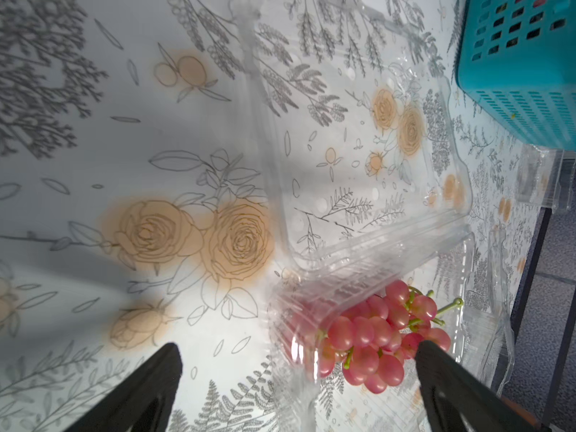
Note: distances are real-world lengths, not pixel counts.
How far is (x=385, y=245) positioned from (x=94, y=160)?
0.20m

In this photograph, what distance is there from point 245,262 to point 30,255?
0.08 meters

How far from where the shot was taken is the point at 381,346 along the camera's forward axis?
6.72 inches

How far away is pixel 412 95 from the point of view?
0.20 metres

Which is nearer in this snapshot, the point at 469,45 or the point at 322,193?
the point at 322,193

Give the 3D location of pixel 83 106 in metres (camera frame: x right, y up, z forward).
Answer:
(-0.072, 0.036, 0.088)

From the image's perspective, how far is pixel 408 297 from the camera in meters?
0.19

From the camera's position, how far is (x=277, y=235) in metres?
0.14

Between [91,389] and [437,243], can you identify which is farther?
[437,243]

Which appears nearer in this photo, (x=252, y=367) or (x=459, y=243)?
(x=252, y=367)

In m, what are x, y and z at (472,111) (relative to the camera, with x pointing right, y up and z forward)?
(0.215, 0.113, 0.275)

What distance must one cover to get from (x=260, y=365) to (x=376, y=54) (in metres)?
0.21

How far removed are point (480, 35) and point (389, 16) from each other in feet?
0.37

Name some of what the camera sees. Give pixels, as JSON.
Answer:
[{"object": "open clear container", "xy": [368, 209]}]

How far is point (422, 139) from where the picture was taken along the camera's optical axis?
22.0 cm

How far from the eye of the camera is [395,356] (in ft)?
0.58

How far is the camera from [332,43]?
0.480 feet

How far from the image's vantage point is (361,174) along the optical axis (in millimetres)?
180
